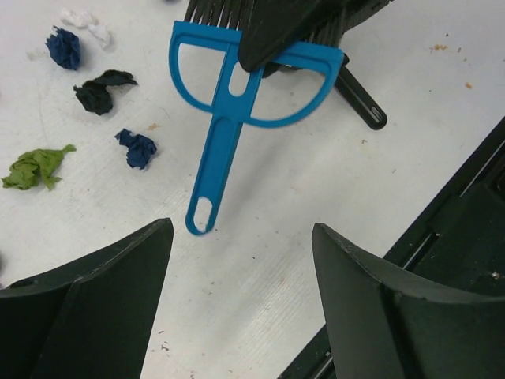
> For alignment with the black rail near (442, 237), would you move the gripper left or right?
The answer is right.
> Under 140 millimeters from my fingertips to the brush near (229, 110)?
yes
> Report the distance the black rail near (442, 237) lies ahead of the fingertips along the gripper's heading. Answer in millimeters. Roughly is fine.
110 millimeters or so.
